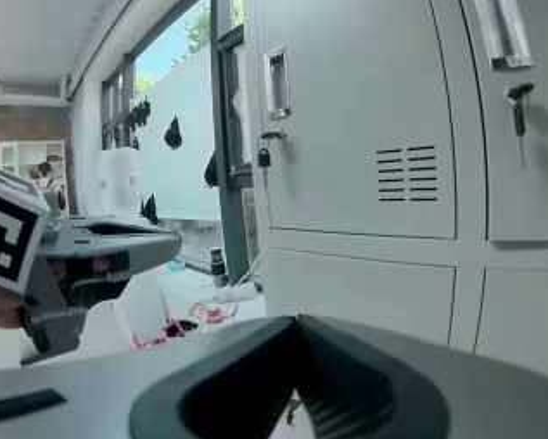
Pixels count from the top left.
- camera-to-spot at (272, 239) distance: 16.3 in.
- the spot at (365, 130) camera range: 11.1 in.
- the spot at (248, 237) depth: 64.1 in.
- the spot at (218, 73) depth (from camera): 56.0 in.
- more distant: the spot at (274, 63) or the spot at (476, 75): The spot at (274, 63).
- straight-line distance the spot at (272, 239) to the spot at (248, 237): 48.3 in.
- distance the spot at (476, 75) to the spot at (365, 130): 5.3 in.
